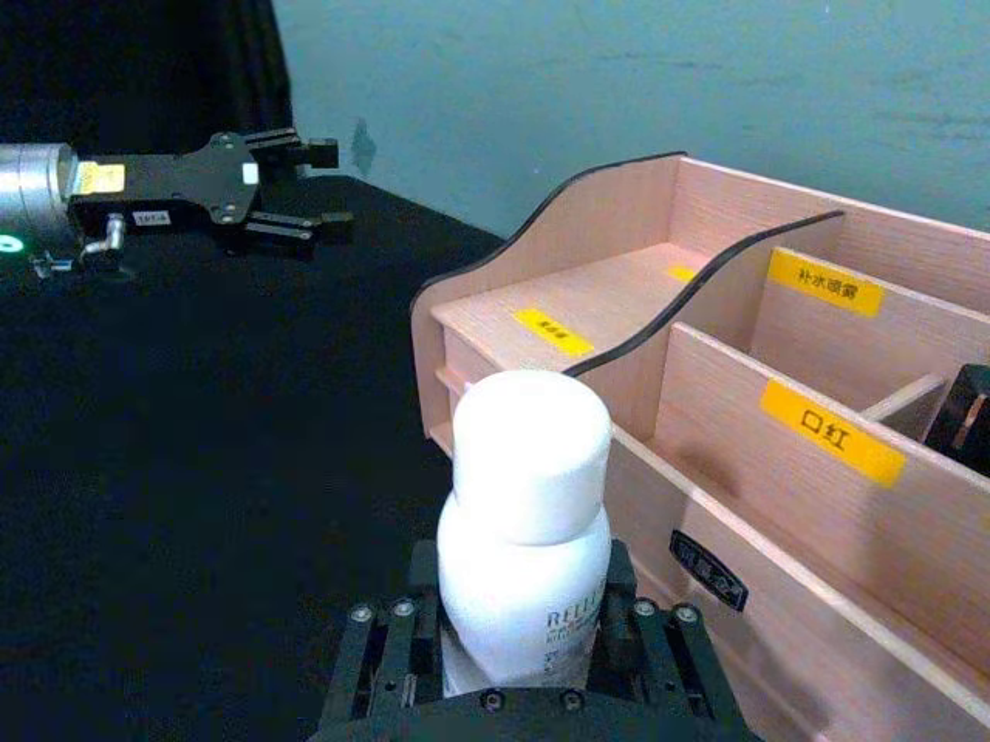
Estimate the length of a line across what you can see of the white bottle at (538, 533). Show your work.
Physical size ~ 3.8 cm
Opposite edges: (438, 533), (608, 533)
Size in pixels = 608 - 438 = 170 px
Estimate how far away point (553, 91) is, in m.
0.521
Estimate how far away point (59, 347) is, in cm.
46.3
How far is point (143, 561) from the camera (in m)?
0.287
